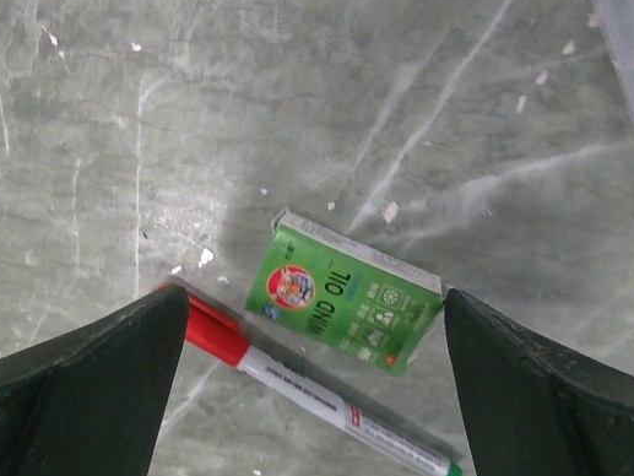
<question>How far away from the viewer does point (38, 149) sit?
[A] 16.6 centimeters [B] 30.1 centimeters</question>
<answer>A</answer>
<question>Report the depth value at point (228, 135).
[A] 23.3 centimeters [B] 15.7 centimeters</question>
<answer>B</answer>
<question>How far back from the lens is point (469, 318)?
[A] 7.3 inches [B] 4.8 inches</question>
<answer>B</answer>
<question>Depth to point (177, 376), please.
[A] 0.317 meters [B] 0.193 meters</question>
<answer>B</answer>
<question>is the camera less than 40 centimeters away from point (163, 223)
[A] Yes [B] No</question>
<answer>A</answer>
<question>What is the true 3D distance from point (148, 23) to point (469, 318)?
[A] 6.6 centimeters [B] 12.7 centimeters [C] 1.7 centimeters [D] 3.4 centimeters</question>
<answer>B</answer>
